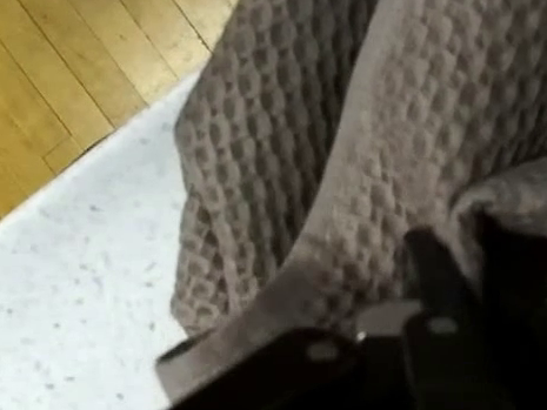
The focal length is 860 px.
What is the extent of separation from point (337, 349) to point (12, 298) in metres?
0.134

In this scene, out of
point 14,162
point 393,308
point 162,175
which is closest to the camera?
point 393,308

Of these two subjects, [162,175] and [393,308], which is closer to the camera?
[393,308]

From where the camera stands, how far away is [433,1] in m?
0.151

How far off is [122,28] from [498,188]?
1084 mm

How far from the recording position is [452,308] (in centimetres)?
13.3

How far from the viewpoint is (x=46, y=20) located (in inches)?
47.74

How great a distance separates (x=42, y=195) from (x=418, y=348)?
5.08 inches

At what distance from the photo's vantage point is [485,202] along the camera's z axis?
0.148 metres

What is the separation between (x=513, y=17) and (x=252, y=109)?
0.053 metres

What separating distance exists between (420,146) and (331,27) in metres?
0.033

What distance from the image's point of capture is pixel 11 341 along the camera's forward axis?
9.22 inches

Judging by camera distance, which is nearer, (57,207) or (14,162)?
(57,207)

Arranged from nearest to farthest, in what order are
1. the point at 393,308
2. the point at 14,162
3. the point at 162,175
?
the point at 393,308, the point at 162,175, the point at 14,162

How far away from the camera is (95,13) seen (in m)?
1.185

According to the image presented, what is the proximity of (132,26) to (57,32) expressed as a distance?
4.59 inches

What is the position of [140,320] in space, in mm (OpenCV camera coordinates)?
(-34, 30, 222)

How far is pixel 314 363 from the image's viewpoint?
118 millimetres

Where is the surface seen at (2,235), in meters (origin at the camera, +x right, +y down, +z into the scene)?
(-0.070, 0.008, 0.225)

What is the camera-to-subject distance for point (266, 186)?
173 millimetres

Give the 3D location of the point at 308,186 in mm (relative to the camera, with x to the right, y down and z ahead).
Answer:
(7, -4, 174)

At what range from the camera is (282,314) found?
0.164 metres
